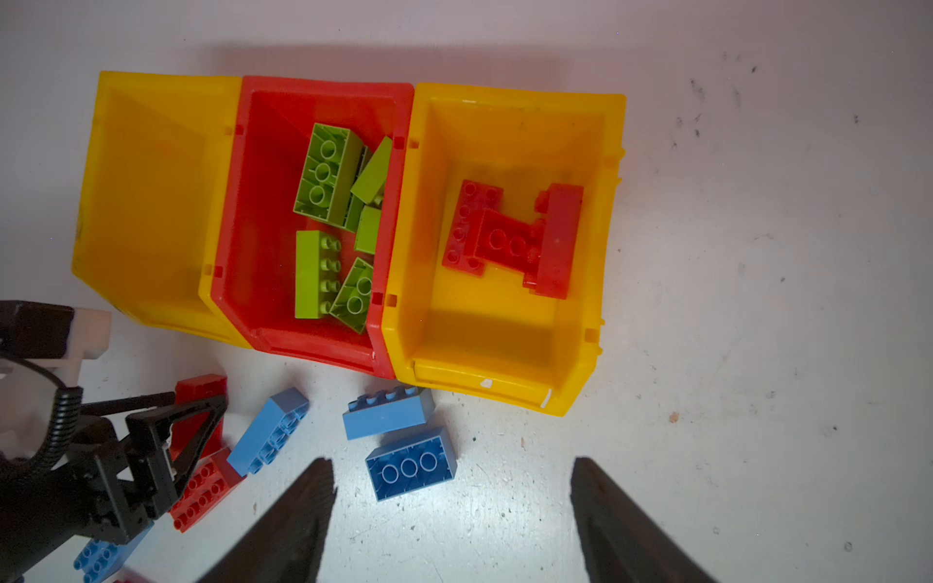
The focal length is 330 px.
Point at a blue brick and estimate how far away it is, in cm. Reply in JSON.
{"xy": [257, 448], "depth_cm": 26.1}
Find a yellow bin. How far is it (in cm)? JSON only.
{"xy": [481, 338], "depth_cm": 25.7}
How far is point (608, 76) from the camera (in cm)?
25.2
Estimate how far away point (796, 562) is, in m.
0.221
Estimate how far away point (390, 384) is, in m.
0.275
